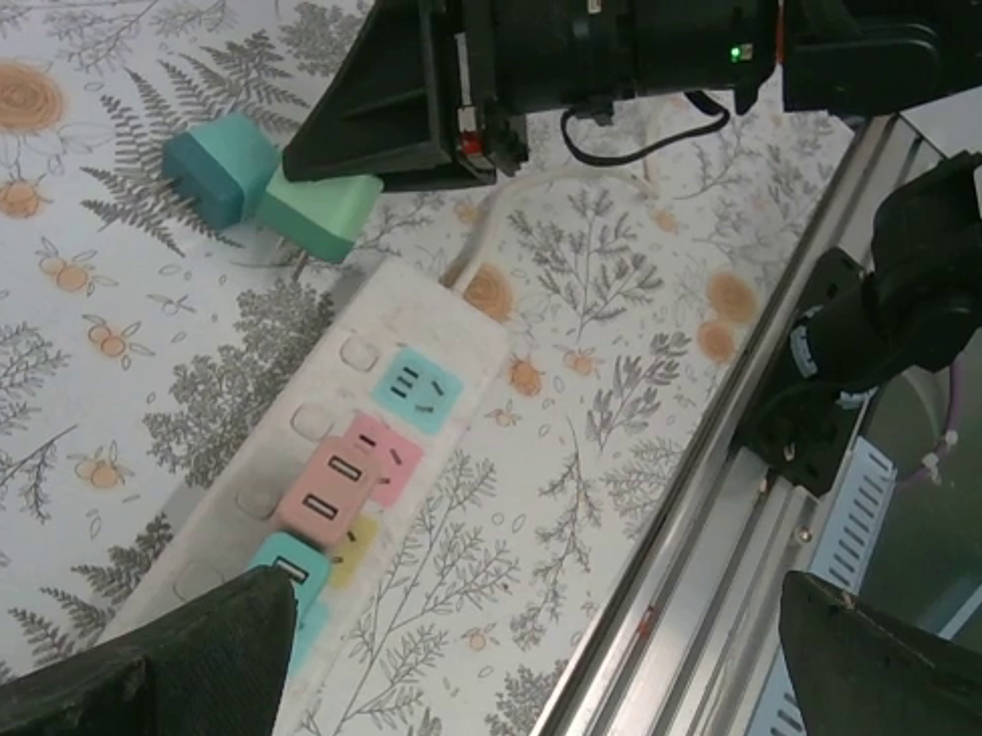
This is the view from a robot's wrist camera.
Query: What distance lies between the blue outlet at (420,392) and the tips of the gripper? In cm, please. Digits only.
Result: 23.2
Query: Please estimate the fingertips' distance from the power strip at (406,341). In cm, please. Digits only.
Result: 24.7
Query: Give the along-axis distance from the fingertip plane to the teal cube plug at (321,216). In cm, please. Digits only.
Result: 24.2
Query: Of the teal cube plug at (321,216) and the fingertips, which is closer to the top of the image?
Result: the teal cube plug at (321,216)
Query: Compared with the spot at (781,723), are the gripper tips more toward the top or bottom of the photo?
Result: top
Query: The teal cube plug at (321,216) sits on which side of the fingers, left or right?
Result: left
